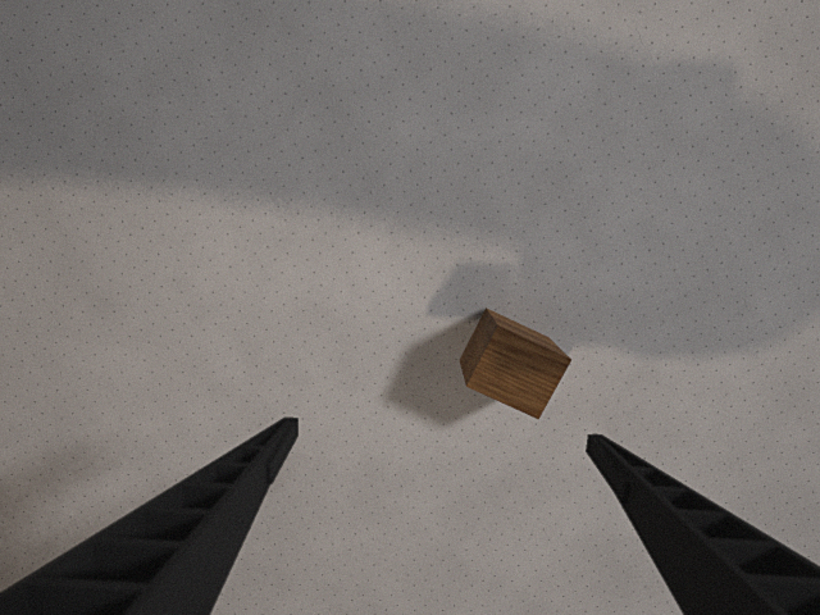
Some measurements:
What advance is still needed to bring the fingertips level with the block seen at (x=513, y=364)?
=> 87 mm.
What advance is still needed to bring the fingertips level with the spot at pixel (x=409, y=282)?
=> 131 mm.
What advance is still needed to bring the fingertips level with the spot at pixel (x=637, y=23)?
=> 132 mm.
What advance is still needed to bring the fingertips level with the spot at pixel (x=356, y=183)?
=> 131 mm.
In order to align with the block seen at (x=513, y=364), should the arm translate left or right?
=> Right.
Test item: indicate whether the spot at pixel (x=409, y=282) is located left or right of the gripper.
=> Left.
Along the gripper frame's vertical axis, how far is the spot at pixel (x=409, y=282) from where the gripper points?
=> Up by 30 mm.
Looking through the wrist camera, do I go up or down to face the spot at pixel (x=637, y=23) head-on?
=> Up.
